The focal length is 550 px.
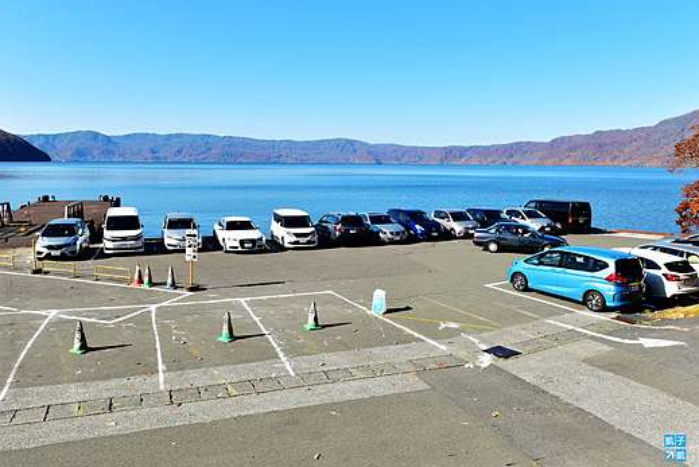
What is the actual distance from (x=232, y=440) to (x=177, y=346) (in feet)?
15.3

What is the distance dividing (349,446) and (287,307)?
8.19 meters

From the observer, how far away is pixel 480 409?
8.82m

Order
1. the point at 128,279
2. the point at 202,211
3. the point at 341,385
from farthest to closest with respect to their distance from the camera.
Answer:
the point at 202,211
the point at 128,279
the point at 341,385

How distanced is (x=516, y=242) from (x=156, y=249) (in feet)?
57.8

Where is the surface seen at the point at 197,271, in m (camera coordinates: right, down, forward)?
(-5.94, 1.47, 21.46)

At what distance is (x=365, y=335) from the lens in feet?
42.3

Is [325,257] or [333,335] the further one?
[325,257]

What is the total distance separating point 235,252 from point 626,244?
2119 cm

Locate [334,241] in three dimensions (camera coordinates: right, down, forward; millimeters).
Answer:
(-828, 450, 30588)

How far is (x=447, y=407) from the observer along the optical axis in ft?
29.3

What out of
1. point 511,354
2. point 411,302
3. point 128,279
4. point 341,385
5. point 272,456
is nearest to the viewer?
point 272,456

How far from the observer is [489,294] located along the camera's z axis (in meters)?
17.5

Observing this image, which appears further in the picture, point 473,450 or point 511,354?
point 511,354

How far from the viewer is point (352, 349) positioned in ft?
38.9

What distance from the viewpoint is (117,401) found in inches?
354

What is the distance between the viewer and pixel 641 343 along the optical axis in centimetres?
1236

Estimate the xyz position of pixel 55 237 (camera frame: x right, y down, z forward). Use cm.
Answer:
(-1290, 18, 2412)

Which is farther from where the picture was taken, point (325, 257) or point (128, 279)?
point (325, 257)

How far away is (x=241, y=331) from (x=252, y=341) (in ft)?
2.75

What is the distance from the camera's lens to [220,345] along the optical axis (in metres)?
12.0

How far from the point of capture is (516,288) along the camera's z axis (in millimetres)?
17948

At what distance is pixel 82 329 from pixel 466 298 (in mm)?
10621
